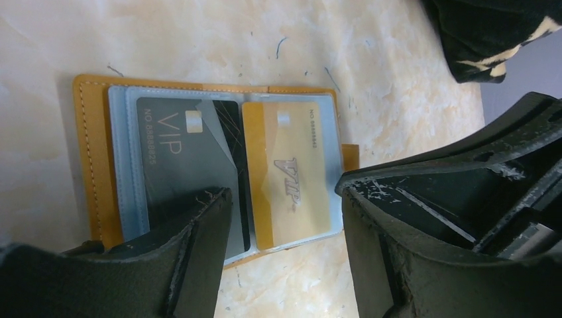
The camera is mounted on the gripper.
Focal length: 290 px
If the gold VIP card located at (285, 145) were moved halfway toward the grey VIP credit card located at (186, 148), would it then be right of the grey VIP credit card located at (186, 148) in the camera's view?
yes
Suppose the robot picks up the grey VIP credit card located at (186, 148), then the gold VIP card located at (285, 145). Which way does its hand move between the picks, left or right?
right
